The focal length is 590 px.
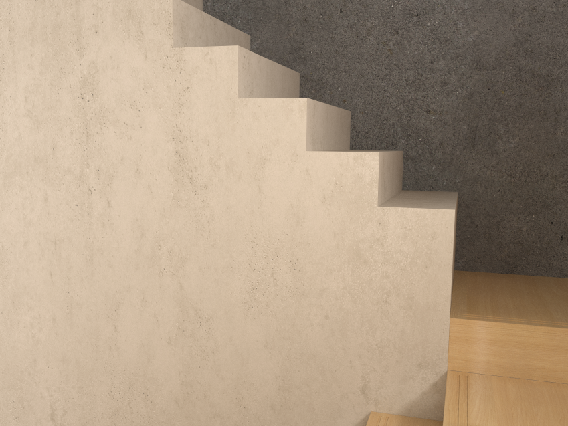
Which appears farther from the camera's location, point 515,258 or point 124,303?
point 515,258

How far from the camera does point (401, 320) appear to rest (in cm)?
200

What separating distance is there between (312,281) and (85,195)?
0.95 m

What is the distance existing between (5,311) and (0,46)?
42.3 inches

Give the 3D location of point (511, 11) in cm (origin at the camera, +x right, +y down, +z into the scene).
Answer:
(97, -86, 253)

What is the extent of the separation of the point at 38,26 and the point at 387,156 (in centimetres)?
142

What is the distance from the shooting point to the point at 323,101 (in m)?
2.81

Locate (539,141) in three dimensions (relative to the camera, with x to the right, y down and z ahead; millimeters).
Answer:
(1102, -309, 2550)

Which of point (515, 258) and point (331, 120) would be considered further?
point (515, 258)

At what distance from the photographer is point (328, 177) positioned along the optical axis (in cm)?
202

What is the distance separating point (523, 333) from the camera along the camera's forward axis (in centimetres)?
189

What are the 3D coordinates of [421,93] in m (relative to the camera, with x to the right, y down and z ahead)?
(0.62, -0.54, 2.67)

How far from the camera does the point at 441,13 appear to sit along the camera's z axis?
2.61 m

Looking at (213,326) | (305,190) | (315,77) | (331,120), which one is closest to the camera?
(305,190)

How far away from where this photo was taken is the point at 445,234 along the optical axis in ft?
6.32

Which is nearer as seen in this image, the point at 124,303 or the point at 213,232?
the point at 213,232

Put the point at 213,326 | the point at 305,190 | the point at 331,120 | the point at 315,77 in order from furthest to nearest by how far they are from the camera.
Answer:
the point at 315,77, the point at 331,120, the point at 213,326, the point at 305,190

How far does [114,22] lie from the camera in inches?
86.4

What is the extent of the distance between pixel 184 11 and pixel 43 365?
153cm

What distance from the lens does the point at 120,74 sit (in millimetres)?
2210

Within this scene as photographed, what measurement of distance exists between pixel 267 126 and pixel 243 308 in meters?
0.67

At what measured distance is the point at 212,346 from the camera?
2217 millimetres

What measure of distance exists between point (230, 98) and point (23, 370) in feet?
4.76
